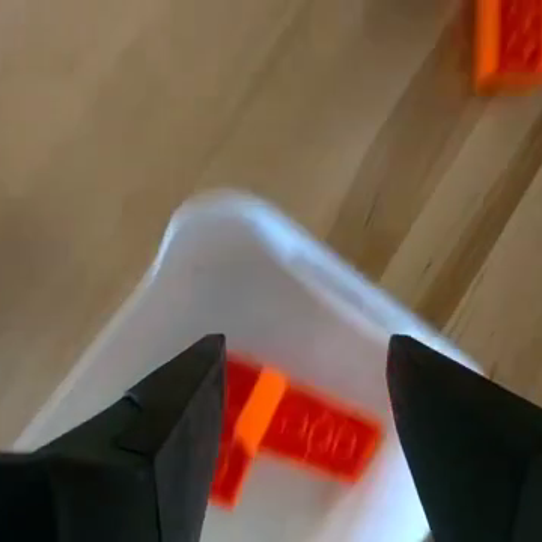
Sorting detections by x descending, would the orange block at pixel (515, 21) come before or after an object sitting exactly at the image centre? before
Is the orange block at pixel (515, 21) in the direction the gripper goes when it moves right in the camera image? yes
